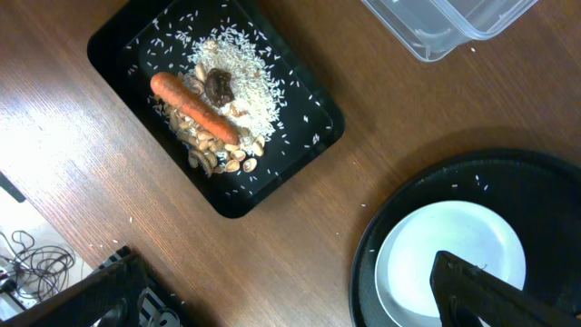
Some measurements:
- What's the horizontal offset of the black tray at pixel (115, 53) from the tool tip in this view? Reply in plain English.
- Measured sideways from the fingers, the position of the black tray at pixel (115, 53) is 22.0 cm left.
- How far is the black tray at pixel (115, 53) in front of your fingers, counting only the direction they point? Reply in plain English.
- The black tray at pixel (115, 53) lies ahead of the gripper tips, along the gripper axis, by 31.9 cm.
